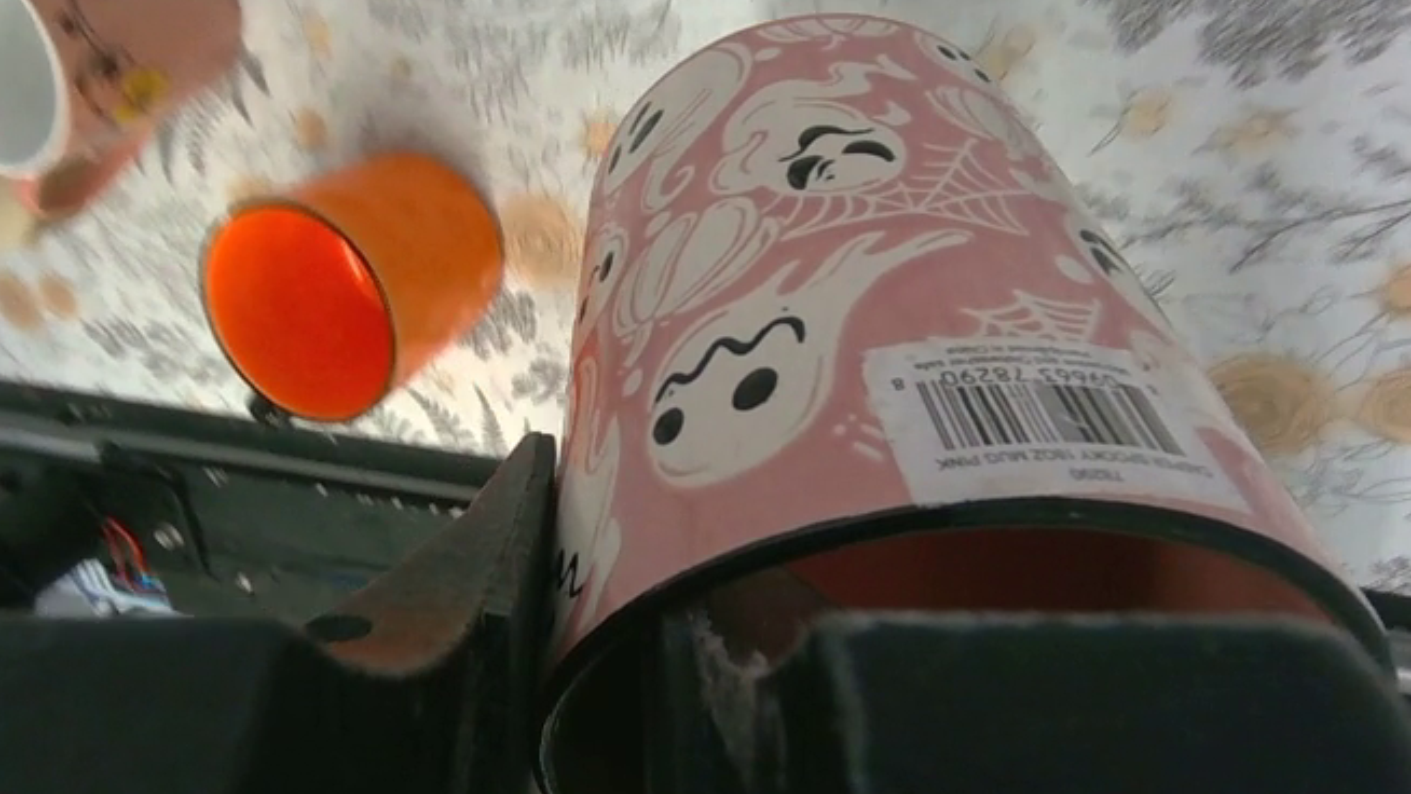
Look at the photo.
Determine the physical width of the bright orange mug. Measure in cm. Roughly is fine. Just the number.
8
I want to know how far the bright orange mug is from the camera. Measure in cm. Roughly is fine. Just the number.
34
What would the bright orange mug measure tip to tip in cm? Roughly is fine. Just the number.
12
